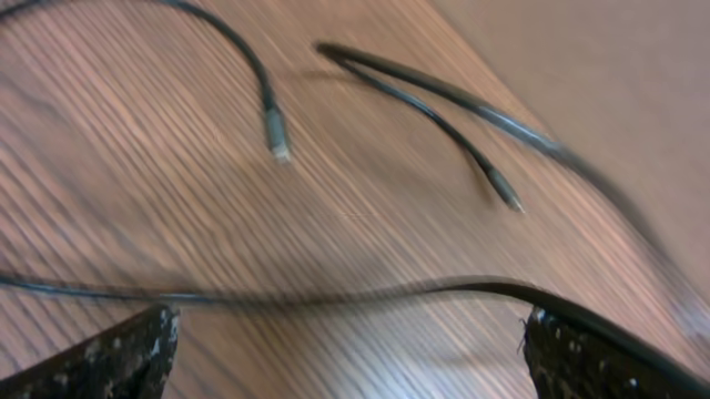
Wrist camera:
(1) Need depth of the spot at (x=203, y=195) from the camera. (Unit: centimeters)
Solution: It's 18.7 cm away.
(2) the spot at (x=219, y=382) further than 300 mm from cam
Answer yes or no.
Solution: No
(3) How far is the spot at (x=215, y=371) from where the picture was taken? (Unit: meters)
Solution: Maybe 0.162 m.
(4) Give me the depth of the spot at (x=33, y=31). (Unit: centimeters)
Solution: The depth is 19.2 cm.
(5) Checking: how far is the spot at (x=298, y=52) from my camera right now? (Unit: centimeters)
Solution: Roughly 23.7 cm.
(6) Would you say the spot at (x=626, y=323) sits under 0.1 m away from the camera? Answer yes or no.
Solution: No
